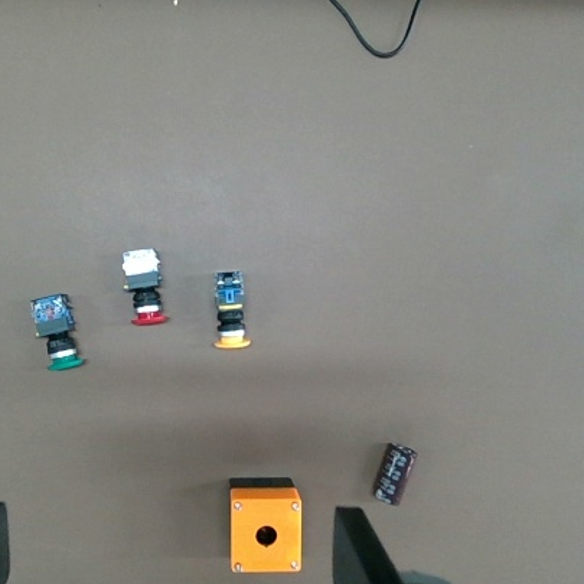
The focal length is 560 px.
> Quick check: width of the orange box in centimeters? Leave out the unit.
7.1
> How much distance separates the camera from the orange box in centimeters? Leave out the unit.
57.1
